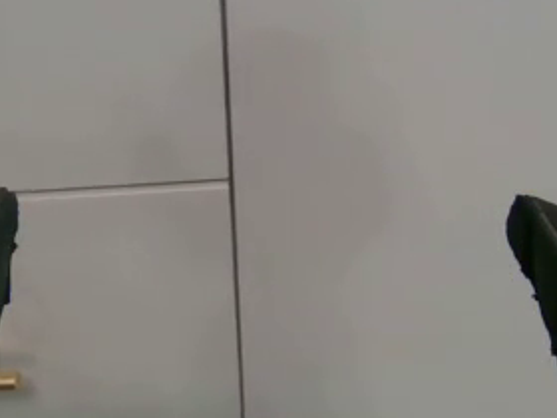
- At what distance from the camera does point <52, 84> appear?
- Around 0.293m.
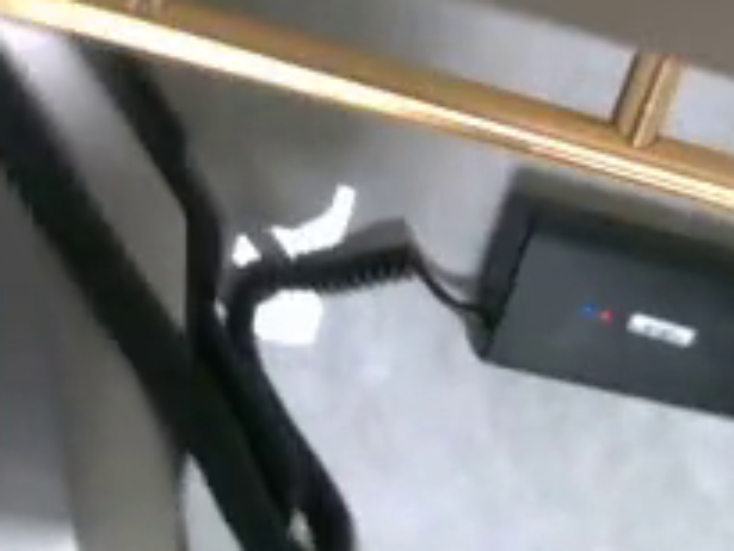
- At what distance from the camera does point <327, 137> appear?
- Around 0.686m.
